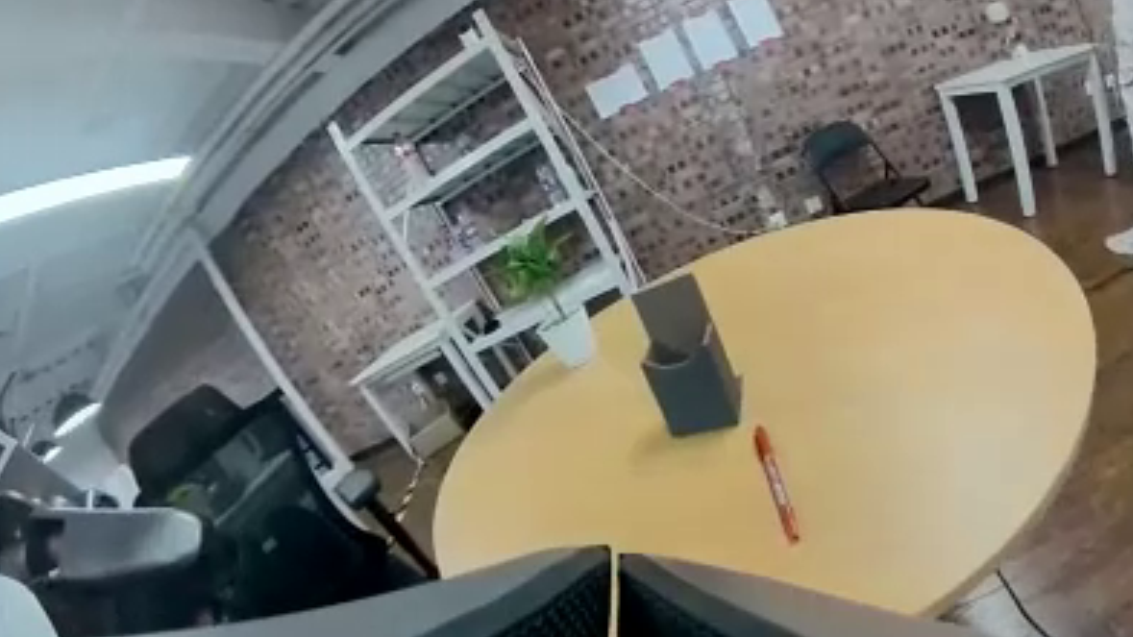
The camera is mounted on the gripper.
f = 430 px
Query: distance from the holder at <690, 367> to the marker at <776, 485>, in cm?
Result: 15.2 cm
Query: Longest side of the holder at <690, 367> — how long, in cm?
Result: 17.8 cm
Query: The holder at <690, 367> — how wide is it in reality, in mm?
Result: 91 mm
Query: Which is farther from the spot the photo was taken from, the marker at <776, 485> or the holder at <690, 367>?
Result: the holder
